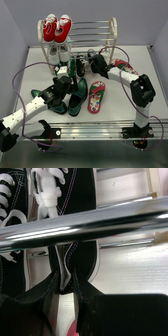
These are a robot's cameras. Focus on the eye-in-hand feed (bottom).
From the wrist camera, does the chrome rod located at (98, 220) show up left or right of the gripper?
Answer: right
